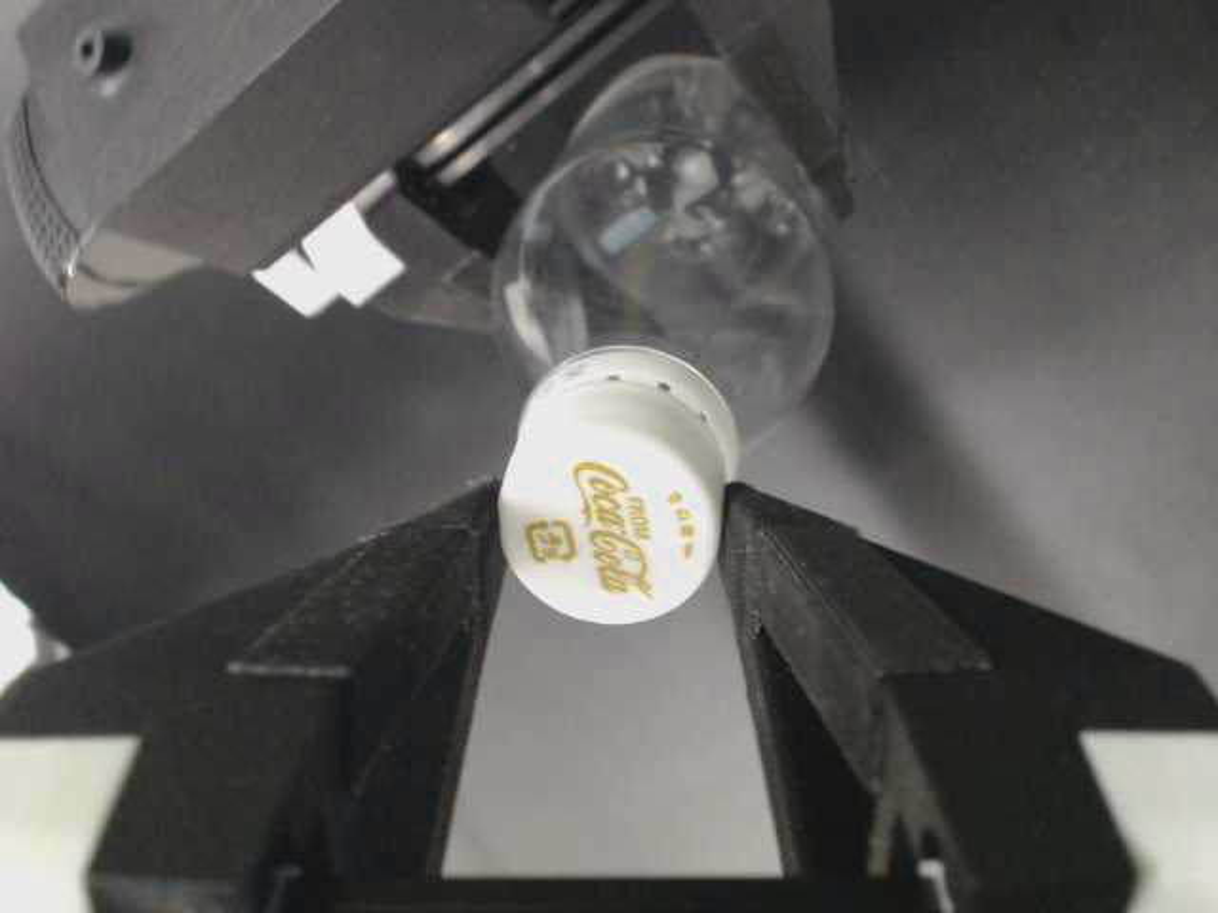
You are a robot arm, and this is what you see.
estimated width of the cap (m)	0.028
